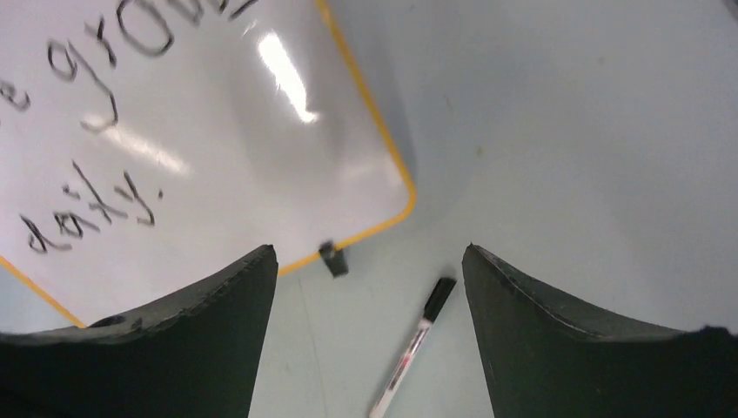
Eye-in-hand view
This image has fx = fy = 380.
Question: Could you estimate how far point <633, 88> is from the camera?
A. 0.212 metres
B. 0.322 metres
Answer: B

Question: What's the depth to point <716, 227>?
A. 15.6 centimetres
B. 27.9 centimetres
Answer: B

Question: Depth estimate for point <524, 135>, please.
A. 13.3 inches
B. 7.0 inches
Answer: A

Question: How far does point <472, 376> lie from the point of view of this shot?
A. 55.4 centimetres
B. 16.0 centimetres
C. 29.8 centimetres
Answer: C

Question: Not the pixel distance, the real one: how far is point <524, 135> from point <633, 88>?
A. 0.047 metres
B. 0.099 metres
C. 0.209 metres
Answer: B

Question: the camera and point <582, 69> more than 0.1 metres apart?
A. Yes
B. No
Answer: A

